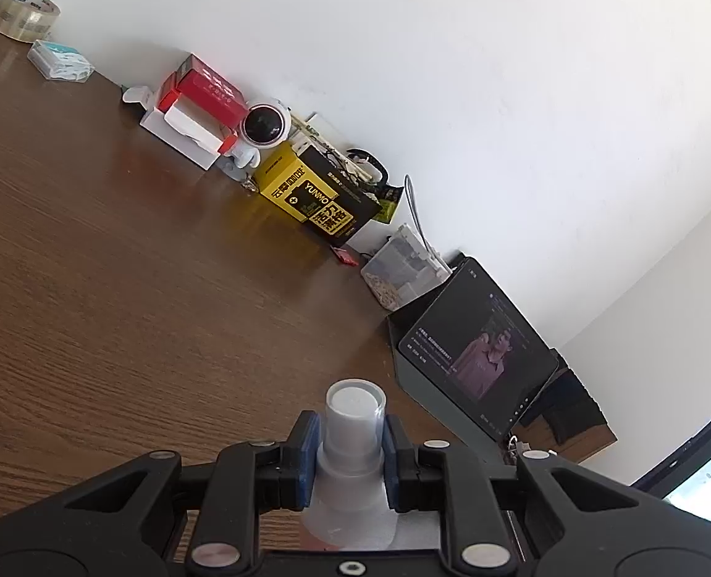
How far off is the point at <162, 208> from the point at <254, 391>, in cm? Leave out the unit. 21.1
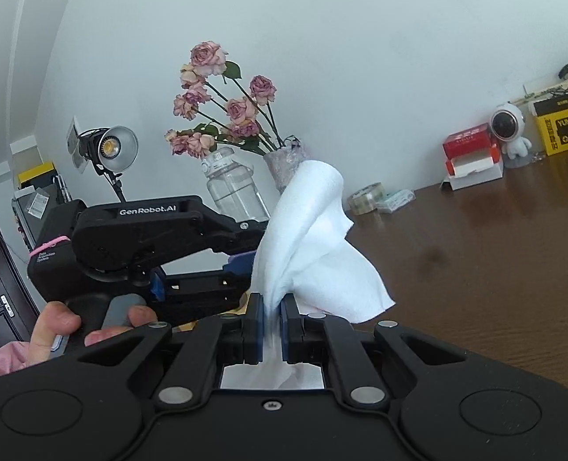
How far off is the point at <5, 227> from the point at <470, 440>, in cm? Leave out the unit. 451.7
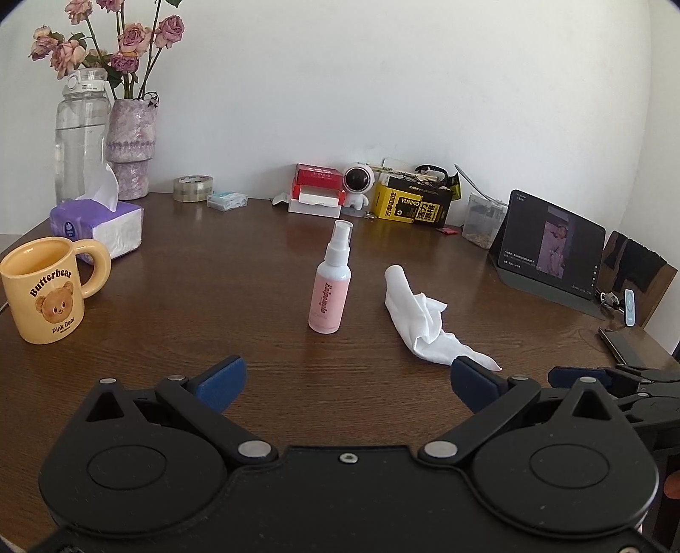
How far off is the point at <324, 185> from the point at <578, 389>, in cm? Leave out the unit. 66.2
